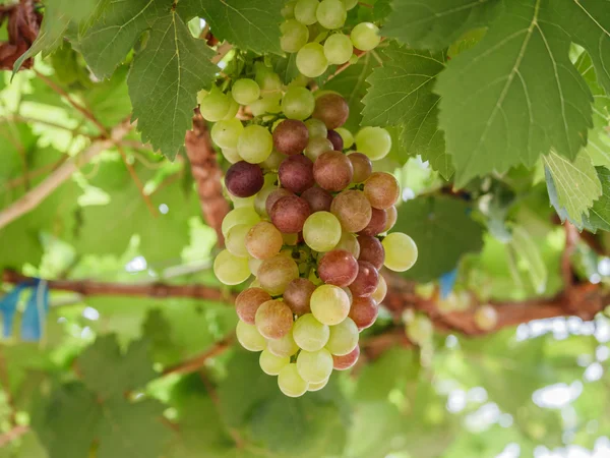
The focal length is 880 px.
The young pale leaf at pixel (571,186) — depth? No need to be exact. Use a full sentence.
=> The camera sees the young pale leaf at pixel (571,186) at a depth of 41 cm.
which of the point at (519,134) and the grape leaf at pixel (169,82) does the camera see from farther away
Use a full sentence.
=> From the camera's viewpoint, the farther of the point at (519,134) and the grape leaf at pixel (169,82) is the grape leaf at pixel (169,82).
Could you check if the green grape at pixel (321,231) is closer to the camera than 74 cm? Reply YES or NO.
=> YES
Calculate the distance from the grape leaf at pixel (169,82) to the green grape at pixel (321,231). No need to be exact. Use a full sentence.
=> Taking depth into account, the grape leaf at pixel (169,82) and the green grape at pixel (321,231) are 11 cm apart.
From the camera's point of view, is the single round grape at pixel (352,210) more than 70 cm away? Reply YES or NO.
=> NO
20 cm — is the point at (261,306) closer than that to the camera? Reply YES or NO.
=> NO
